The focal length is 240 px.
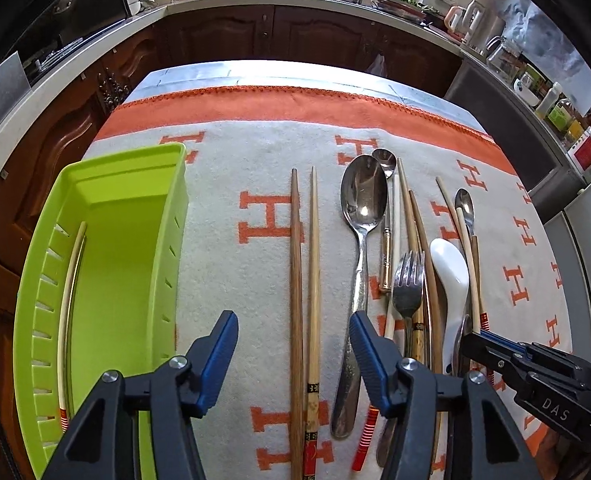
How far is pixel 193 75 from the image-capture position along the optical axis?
0.936ft

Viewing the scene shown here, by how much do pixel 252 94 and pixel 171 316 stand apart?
260mm

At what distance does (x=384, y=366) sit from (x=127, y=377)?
0.326 ft

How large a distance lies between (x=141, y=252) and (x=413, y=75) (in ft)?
3.49

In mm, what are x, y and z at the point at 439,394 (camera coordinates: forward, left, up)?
(59, -49, -51)

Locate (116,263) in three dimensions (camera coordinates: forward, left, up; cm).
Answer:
(14.0, 12.9, -1.5)

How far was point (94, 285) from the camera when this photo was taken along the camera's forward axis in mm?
129

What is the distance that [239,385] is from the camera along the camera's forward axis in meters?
0.12

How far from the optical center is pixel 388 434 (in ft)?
0.36

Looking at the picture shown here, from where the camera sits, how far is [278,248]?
0.16 metres

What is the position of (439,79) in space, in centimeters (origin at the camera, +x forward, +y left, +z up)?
(71.6, -60.6, 68.8)

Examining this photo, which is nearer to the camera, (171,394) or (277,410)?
(171,394)

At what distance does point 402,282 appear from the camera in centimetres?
15.0

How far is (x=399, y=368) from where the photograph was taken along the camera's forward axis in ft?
0.23

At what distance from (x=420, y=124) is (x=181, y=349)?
0.37 m

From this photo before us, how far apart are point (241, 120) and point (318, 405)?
0.26m

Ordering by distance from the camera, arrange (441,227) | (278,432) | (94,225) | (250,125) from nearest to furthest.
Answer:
(278,432) < (94,225) < (441,227) < (250,125)

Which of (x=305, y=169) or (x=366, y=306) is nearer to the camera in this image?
(x=366, y=306)

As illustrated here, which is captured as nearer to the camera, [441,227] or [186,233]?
[186,233]

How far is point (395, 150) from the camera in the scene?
23.5cm

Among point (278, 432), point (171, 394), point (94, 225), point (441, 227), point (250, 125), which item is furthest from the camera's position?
point (250, 125)

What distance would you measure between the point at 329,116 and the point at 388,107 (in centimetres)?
10.5

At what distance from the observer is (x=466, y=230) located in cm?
19.0
